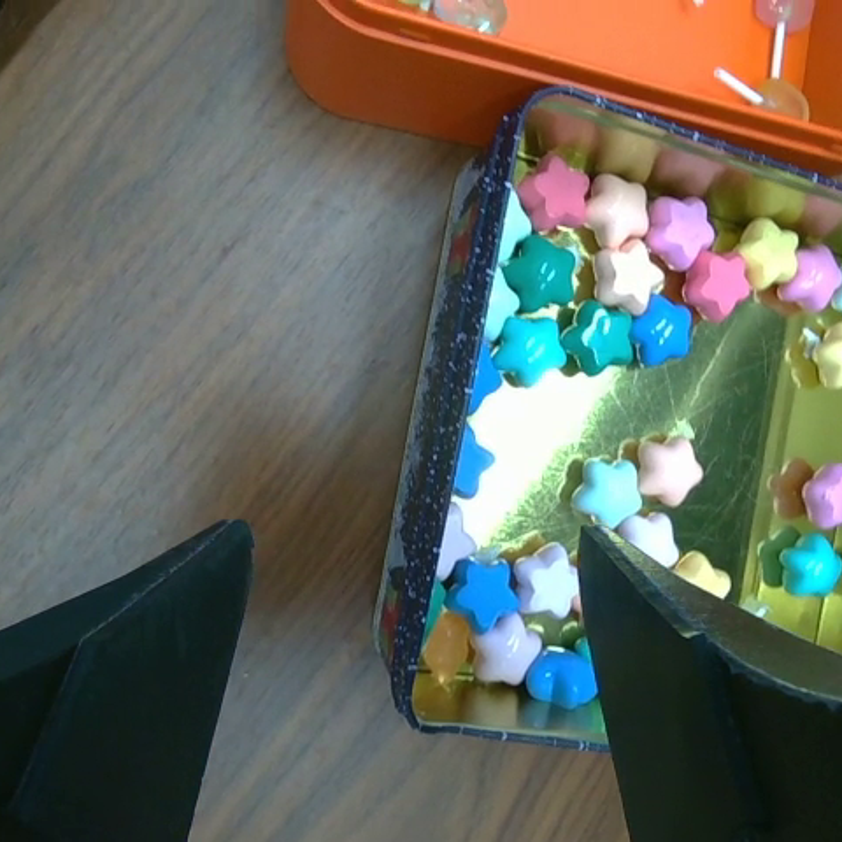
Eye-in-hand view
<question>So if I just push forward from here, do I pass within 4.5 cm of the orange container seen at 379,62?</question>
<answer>No</answer>
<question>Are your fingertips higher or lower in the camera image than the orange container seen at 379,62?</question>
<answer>Lower</answer>
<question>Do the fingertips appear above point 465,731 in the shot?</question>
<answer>Yes</answer>
